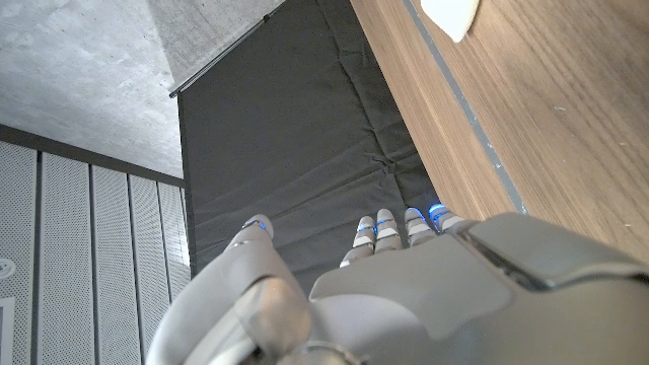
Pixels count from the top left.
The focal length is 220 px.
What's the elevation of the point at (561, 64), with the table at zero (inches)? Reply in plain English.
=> It's 0.0 in up.
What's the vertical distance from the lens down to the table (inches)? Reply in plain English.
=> The camera is at 5.8 in.
